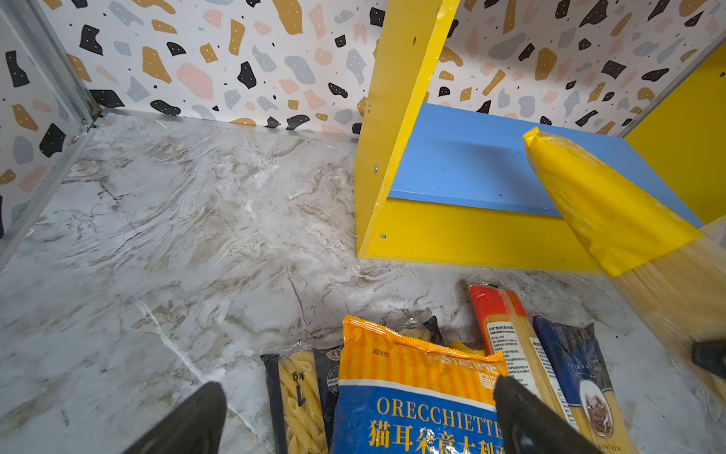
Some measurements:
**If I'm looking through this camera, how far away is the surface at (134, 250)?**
About 36 centimeters.

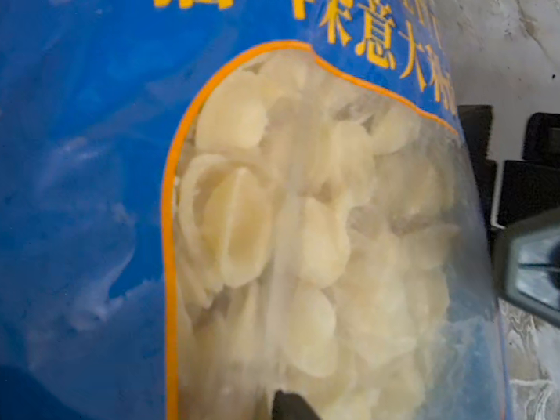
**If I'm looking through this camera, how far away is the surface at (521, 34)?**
About 45 centimeters.

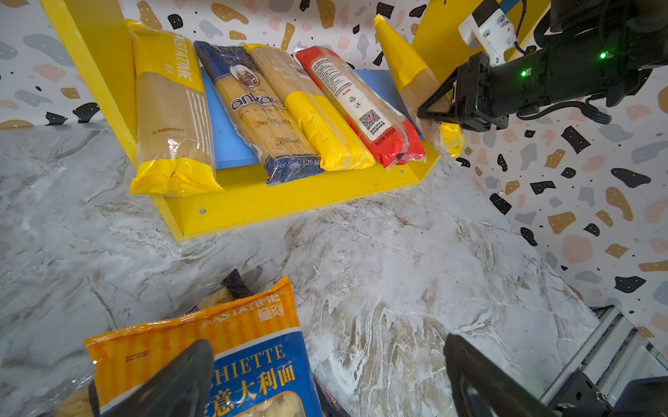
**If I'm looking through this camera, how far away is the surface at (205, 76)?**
About 35 centimeters.

